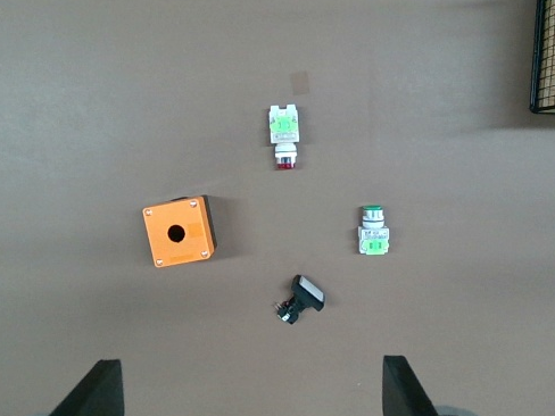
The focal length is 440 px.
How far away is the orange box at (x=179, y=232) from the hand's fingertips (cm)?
~41.0 centimeters.
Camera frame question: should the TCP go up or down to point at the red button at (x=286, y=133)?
Up.
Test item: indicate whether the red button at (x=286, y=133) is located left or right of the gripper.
Right.
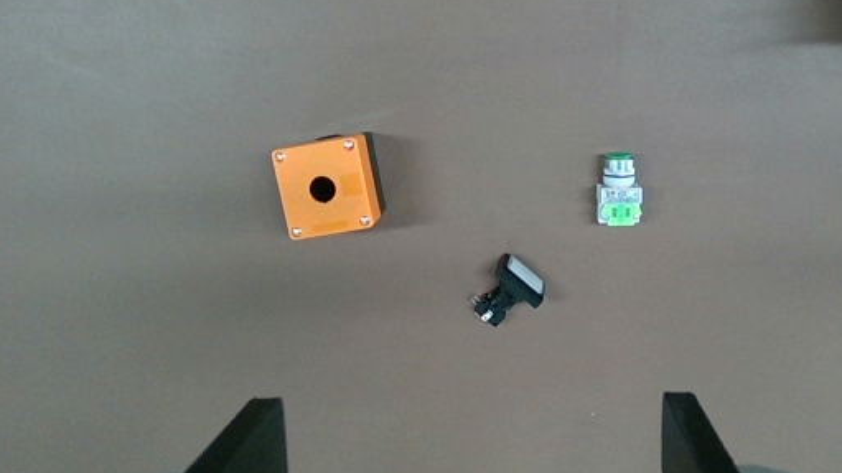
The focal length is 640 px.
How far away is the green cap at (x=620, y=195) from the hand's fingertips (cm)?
~41.7 centimeters.
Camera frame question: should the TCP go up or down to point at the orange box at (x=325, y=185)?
Up.
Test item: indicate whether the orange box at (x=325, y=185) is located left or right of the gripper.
Left.
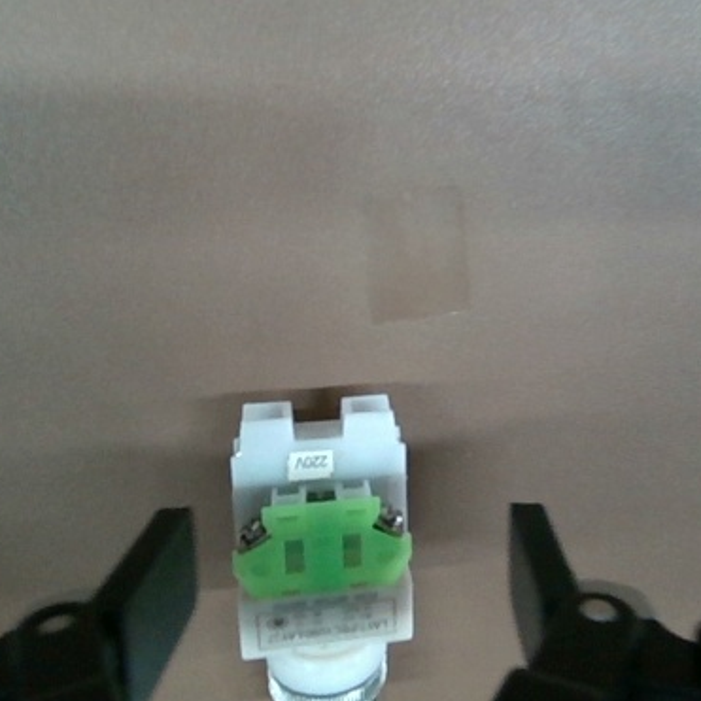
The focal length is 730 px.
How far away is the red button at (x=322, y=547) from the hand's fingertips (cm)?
~1.3 centimeters.
